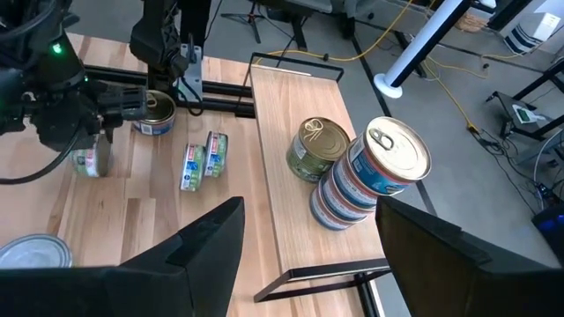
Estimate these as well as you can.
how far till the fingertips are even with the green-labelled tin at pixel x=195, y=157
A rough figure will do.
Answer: Along where the gripper points, the separation between its tips and the green-labelled tin at pixel x=195, y=157 is 35 cm.
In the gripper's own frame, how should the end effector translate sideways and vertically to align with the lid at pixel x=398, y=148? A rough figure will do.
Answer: The in-plane displacement from the gripper axis to the lid at pixel x=398, y=148 amounts to 12 cm right and 5 cm down.
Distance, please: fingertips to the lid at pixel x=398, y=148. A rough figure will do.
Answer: The gap between the jaw tips and the lid at pixel x=398, y=148 is about 25 cm.
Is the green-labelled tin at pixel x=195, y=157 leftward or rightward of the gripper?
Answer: The side of the gripper that the green-labelled tin at pixel x=195, y=157 is on is the left.
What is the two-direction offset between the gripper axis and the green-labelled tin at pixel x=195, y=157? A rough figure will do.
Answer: The alignment correction needed for the green-labelled tin at pixel x=195, y=157 in the tool frame is 17 cm left and 11 cm down.
